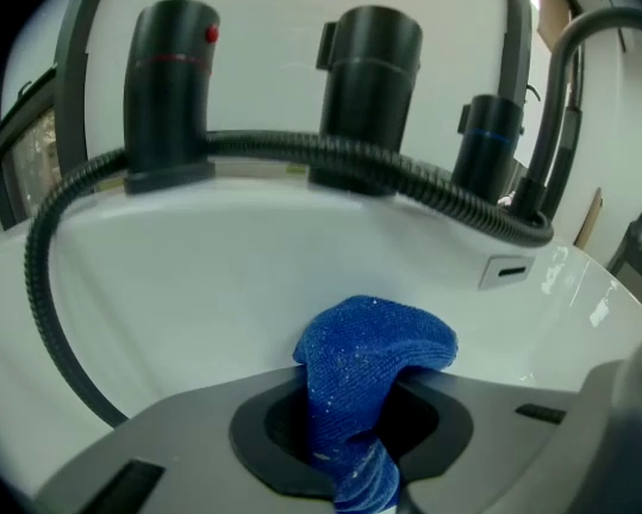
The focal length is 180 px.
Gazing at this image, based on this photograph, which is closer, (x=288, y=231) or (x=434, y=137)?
(x=288, y=231)

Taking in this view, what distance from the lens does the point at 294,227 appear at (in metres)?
0.070

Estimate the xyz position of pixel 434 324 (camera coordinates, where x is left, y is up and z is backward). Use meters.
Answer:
(-0.060, -0.036, -0.081)

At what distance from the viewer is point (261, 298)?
0.081 meters

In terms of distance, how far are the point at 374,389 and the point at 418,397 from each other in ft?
0.064

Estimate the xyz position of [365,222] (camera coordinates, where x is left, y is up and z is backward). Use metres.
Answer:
(-0.020, 0.016, -0.079)

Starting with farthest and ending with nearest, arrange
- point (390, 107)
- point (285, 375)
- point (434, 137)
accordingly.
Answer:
point (434, 137), point (285, 375), point (390, 107)

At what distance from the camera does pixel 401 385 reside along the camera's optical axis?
0.063 metres

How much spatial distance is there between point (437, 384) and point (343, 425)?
4.6 centimetres

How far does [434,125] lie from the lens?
18.87 inches

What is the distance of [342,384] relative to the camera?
0.215 feet

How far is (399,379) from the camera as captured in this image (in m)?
0.068

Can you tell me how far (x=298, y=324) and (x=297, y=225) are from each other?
0.049m

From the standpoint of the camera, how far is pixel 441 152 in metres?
0.534

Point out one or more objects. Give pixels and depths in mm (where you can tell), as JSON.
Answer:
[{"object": "blue cloth", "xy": [368, 361], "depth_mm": 69}, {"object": "black hose", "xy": [272, 146]}]

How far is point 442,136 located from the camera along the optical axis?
1.646ft

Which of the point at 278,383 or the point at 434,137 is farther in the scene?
the point at 434,137
